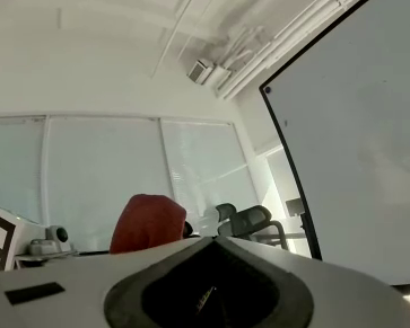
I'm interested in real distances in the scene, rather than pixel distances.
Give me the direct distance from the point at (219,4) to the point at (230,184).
Approx. 2.51 m
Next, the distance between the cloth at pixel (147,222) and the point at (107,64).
Approx. 2.36 m
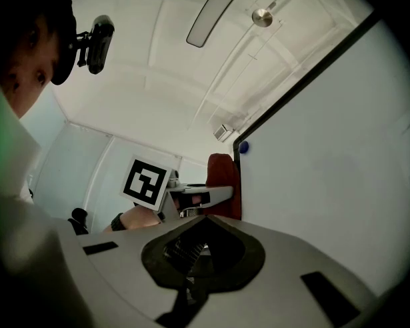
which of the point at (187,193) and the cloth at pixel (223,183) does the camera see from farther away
The cloth at pixel (223,183)
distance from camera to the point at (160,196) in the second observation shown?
Approx. 0.13 m
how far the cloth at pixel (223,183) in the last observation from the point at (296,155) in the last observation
Approx. 0.13 m
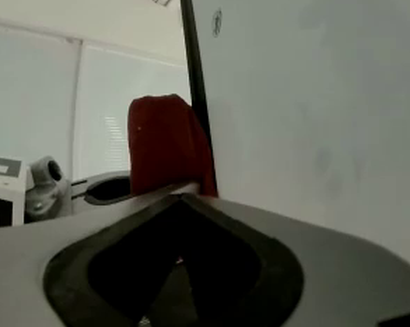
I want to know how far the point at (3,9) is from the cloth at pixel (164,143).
Approx. 1.83 m
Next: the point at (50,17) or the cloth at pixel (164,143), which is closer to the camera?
The cloth at pixel (164,143)
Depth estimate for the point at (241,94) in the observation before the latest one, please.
Approx. 1.83 m
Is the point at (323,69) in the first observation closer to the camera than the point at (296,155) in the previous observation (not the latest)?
Nope
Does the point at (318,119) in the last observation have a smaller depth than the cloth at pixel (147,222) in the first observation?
Yep
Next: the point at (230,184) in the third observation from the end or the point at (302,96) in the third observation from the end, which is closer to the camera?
The point at (302,96) in the third observation from the end
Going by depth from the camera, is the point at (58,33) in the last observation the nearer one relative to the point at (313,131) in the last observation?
Nope
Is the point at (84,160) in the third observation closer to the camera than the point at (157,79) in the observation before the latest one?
Yep
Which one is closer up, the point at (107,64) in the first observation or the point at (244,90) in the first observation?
The point at (107,64) in the first observation
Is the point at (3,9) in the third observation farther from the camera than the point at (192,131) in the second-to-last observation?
Nope
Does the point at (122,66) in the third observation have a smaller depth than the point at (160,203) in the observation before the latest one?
Nope
